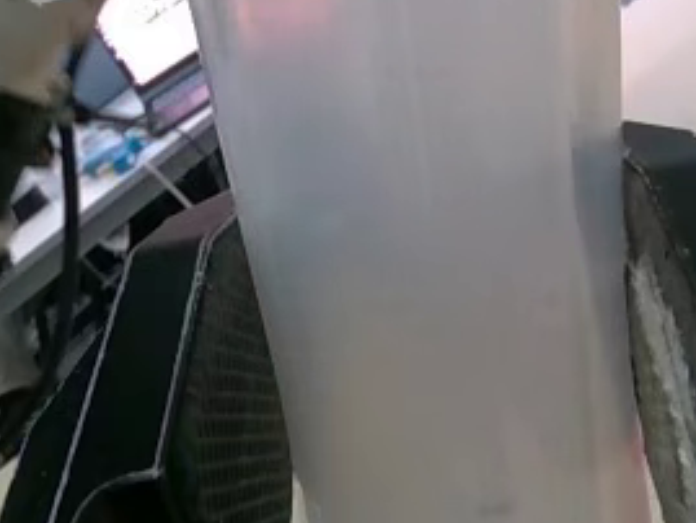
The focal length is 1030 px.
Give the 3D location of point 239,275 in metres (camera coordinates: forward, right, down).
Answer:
(0.086, -0.009, 0.001)

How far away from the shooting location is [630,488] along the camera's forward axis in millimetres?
94

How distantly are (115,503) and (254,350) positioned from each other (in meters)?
0.025

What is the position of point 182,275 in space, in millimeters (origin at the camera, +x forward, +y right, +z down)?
(80, -13, 1)

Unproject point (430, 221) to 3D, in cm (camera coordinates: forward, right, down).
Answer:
(7.8, 0.6, -0.3)

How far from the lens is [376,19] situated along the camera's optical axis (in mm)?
73

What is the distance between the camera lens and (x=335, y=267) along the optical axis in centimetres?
8.1

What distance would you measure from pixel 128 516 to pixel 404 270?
0.028 metres

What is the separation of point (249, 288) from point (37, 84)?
0.231m

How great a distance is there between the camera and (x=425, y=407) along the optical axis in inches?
3.40

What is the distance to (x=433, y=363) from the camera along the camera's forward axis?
0.084 m

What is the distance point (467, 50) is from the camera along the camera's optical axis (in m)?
0.073

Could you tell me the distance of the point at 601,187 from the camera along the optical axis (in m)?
0.082

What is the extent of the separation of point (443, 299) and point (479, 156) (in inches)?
0.47

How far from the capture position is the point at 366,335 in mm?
83

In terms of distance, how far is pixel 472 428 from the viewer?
8.7cm
